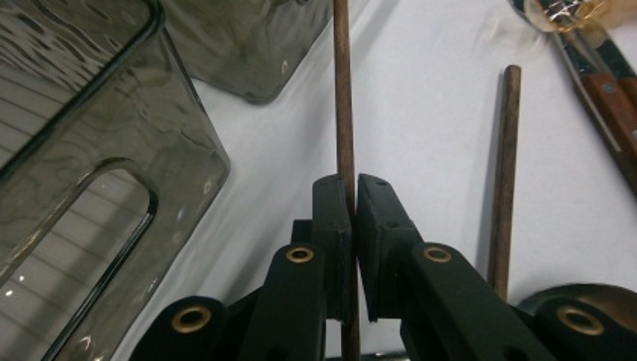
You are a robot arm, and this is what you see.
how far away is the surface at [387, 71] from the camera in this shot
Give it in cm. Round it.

about 17 cm

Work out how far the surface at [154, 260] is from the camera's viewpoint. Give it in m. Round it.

about 0.11 m

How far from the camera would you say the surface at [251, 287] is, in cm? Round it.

about 12 cm

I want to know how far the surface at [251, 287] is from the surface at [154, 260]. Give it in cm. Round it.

about 4 cm

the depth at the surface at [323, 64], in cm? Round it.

about 17 cm

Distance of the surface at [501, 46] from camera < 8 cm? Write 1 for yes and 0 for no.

0

